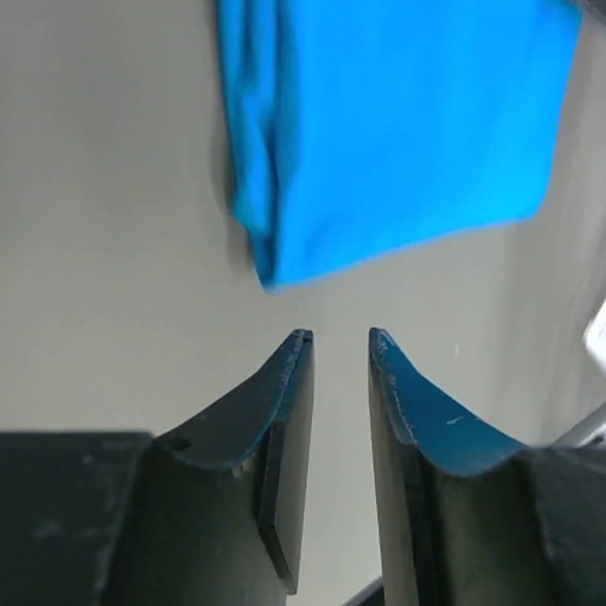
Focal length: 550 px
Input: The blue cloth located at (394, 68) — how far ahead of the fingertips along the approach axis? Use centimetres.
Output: It's 15.9 centimetres.
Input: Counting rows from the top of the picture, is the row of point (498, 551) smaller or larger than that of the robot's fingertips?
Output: The row number is larger for point (498, 551).
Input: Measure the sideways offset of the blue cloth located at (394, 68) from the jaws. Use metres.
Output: I'd say 0.026 metres to the right.
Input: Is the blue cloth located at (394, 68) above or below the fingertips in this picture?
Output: In the picture, the blue cloth located at (394, 68) is above the fingertips.
